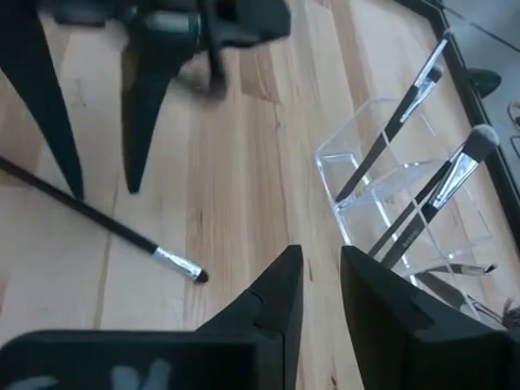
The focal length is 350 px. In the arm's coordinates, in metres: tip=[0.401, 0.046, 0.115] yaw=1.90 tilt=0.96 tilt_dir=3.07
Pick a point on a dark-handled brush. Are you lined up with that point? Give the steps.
Dark-handled brush: pixel (107, 222)
Where the gripper would land if lowered straight down: (201, 315)
Offset right in the picture: about -0.060 m
Offset up in the picture: about 0.046 m
Picture right, in the arm's axes = (cos(yaw), sin(yaw)) = (cos(1.90), sin(1.90)) = (-0.323, 0.946)
Picture up, in the arm's axes = (-sin(yaw), cos(yaw)) = (-0.946, -0.323)
Move = offset right * picture right + offset up * picture up = -0.060 * (-0.323, 0.946) + 0.046 * (-0.946, -0.323) = (-0.024, -0.072) m
New position = tip + move = (0.401, 0.046) + (-0.024, -0.072) = (0.377, -0.026) m
Distance to move = sqrt((-0.024)^2 + (-0.072)^2) = 0.076 m
Lined up (within 0.02 m)? 0.076 >= 0.02, so no
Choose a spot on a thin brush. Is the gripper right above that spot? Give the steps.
Thin brush: pixel (401, 115)
Where the gripper would land if lowered straight down: (201, 315)
Offset right in the picture: about 0.152 m
Offset up in the picture: about 0.185 m
Picture right, in the arm's axes = (cos(yaw), sin(yaw)) = (cos(1.90), sin(1.90)) = (-0.323, 0.946)
Picture up, in the arm's axes = (-sin(yaw), cos(yaw)) = (-0.946, -0.323)
Move = offset right * picture right + offset up * picture up = 0.152 * (-0.323, 0.946) + 0.185 * (-0.946, -0.323) = (-0.224, 0.084) m
New position = tip + move = (0.401, 0.046) + (-0.224, 0.084) = (0.177, 0.130) m
Distance to move = sqrt((-0.224)^2 + 0.084^2) = 0.239 m
Lined up (within 0.02 m)? 0.239 >= 0.02, so no
